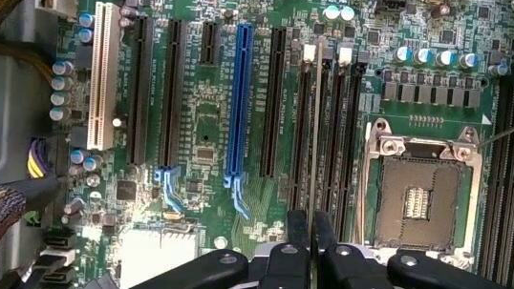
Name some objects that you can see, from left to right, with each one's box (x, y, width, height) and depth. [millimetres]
1. blue capacitor: [51, 76, 23, 16], 217 mm
2. blue capacitor: [70, 149, 18, 15], 221 mm
3. blue capacitor: [77, 29, 17, 14], 217 mm
4. blue capacitor: [78, 12, 17, 16], 216 mm
5. blue capacitor: [82, 155, 20, 17], 222 mm
6. white PCI slot: [87, 2, 33, 148], 210 mm
7. black expansion slot: [126, 17, 28, 148], 218 mm
8. black expansion slot: [158, 20, 29, 148], 216 mm
9. black RAM slot: [200, 22, 20, 44], 219 mm
10. blue expansion slot: [225, 23, 28, 196], 222 mm
11. black expansion slot: [260, 28, 27, 149], 221 mm
12. black expansion slot: [289, 62, 22, 148], 227 mm
13. black expansion slot: [315, 59, 17, 151], 218 mm
14. black RAM slot: [322, 66, 24, 147], 224 mm
15. black expansion slot: [335, 62, 32, 179], 216 mm

